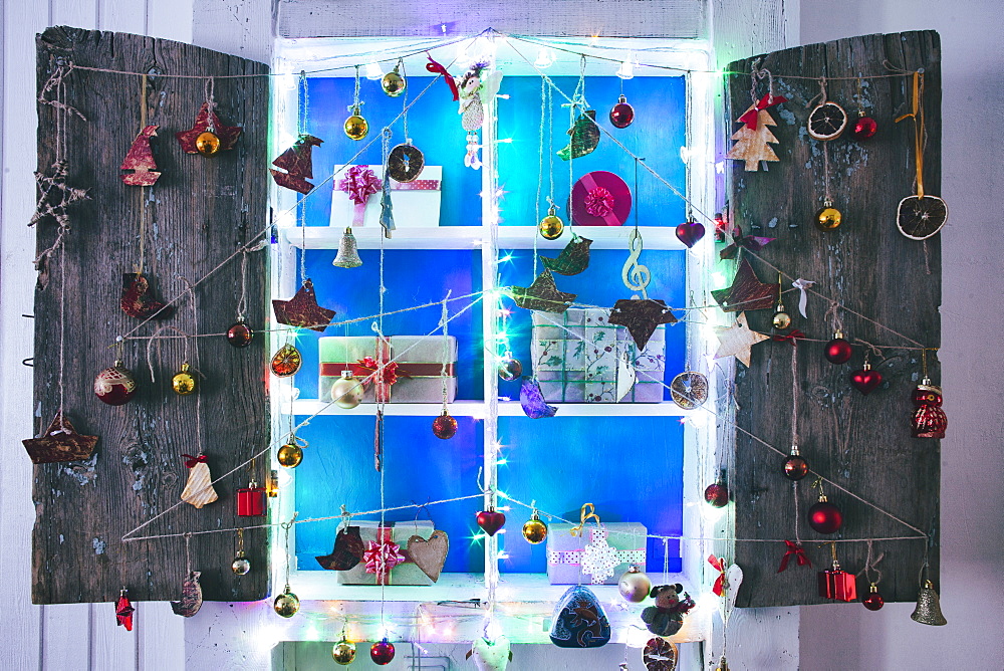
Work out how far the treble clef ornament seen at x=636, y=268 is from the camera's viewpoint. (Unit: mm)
1065 millimetres
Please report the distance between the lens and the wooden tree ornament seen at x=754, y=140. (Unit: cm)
100.8 centimetres
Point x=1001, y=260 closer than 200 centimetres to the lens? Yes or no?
yes
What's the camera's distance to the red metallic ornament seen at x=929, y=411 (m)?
0.992 metres
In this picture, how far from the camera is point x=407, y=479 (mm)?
1233 millimetres
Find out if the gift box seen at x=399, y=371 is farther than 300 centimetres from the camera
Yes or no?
no
